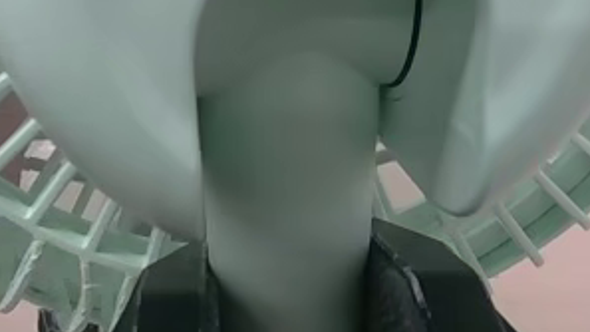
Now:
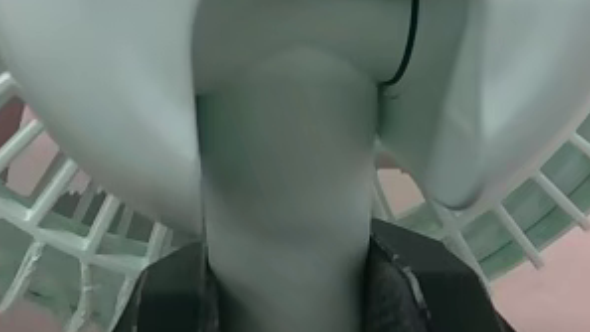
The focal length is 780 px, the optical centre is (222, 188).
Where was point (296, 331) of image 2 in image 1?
moved
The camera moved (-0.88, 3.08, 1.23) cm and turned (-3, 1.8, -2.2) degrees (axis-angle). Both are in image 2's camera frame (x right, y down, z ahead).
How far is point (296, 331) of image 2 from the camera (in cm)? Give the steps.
In image 1: it moved, so can't triangulate
Depth by eye ≈ 8.6 cm
